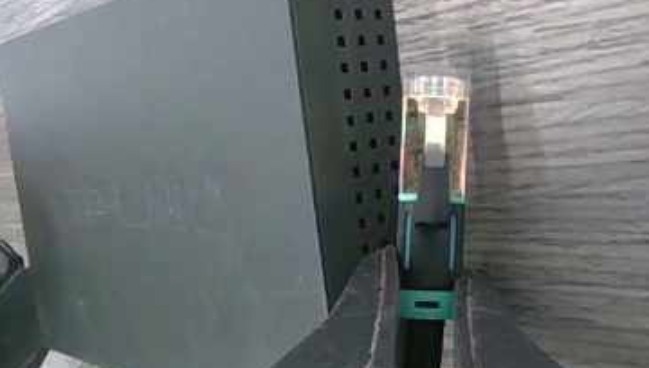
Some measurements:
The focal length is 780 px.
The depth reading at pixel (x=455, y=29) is 14.5 cm.
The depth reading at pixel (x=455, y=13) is 14.4 cm.
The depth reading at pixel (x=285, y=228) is 15.3 cm.
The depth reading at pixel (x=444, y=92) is 13.2 cm.
